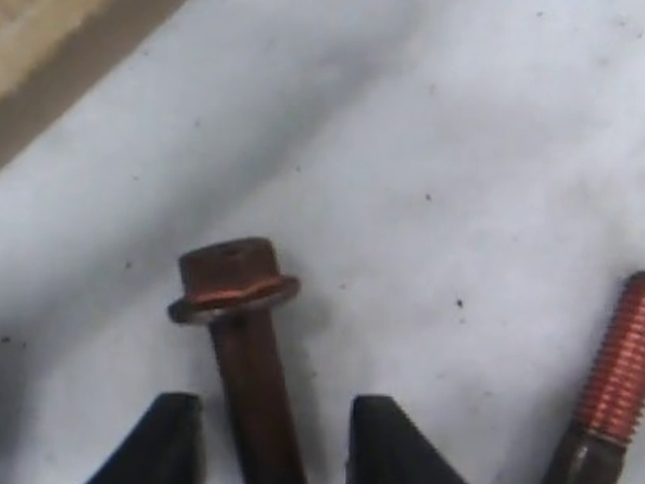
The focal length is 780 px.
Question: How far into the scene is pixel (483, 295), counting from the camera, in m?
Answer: The distance from the camera to pixel (483, 295) is 0.133 m.

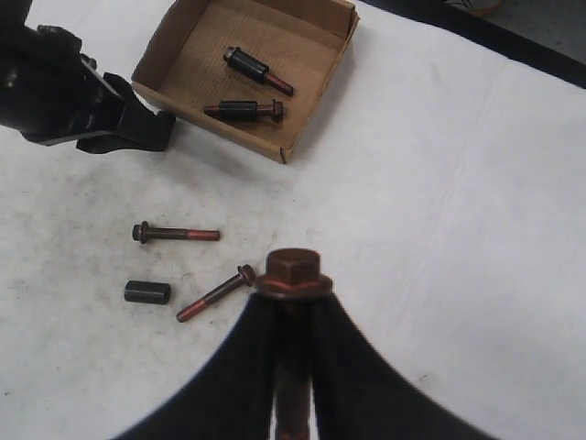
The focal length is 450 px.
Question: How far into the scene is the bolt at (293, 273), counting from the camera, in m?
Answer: The distance from the camera to the bolt at (293, 273) is 0.108 m.

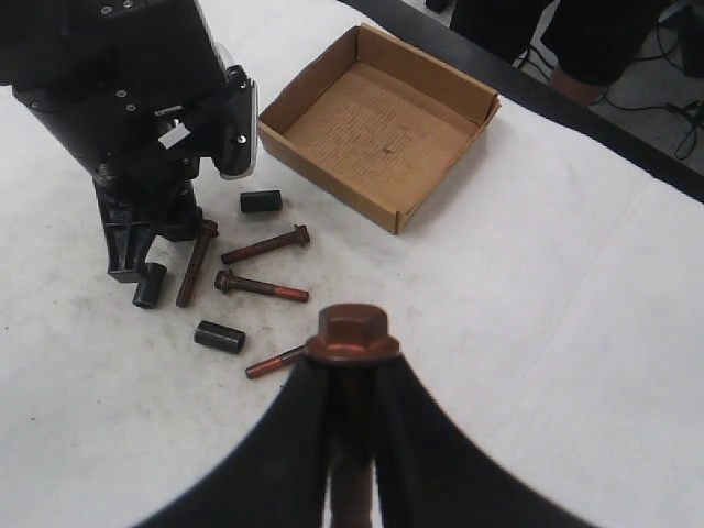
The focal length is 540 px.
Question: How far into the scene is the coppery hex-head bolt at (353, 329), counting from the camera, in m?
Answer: The distance from the camera to the coppery hex-head bolt at (353, 329) is 0.110 m.

